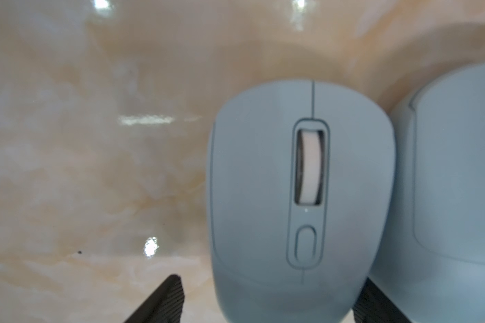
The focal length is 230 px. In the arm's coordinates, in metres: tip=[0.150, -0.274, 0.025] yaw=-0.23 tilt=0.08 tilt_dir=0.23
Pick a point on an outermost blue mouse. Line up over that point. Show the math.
Outermost blue mouse: pixel (298, 206)
Where the gripper would land: (269, 289)
Offset right in the image ~ 0.007 m
Offset up in the image ~ 0.048 m
Image right, in the arm's axes = (cos(yaw), sin(yaw)) = (cos(-0.23), sin(-0.23)) = (0.974, -0.228)
Image up, in the arm's axes = (-sin(yaw), cos(yaw)) = (0.228, 0.974)
Move = offset right * image right + offset up * image up = 0.007 * (0.974, -0.228) + 0.048 * (0.228, 0.974) = (0.018, 0.045) m
Target = tip + move = (0.150, -0.274) + (0.018, 0.045) = (0.168, -0.229) m
Distance to move = sqrt(0.018**2 + 0.045**2) = 0.048 m
Lined up already (within 0.02 m)? 0.048 >= 0.02, so no
